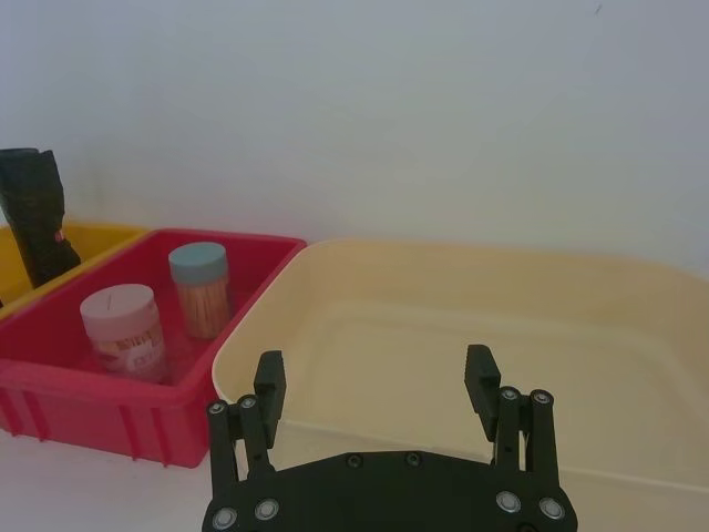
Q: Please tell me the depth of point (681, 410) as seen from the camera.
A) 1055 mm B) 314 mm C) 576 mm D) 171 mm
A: B)
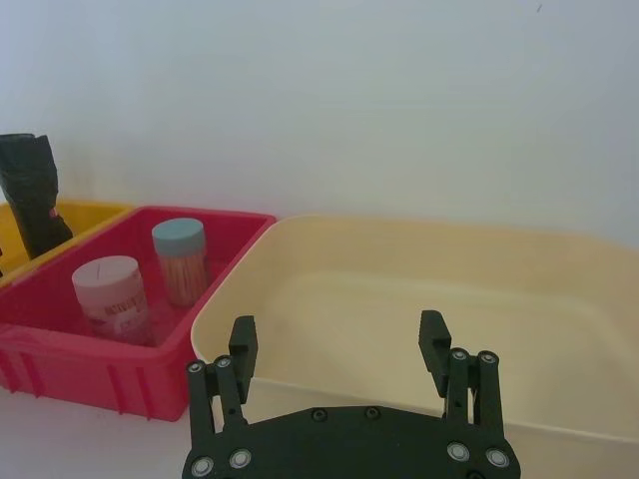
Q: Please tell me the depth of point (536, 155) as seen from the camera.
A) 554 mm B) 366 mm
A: B)
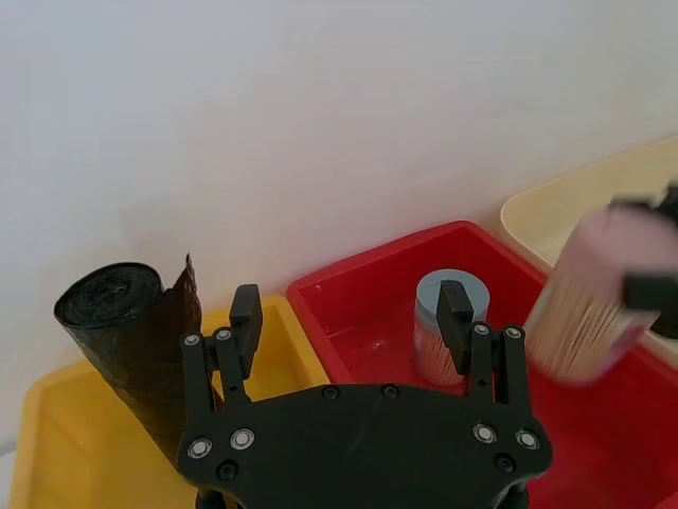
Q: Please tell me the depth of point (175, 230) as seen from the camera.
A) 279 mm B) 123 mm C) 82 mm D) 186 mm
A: A)
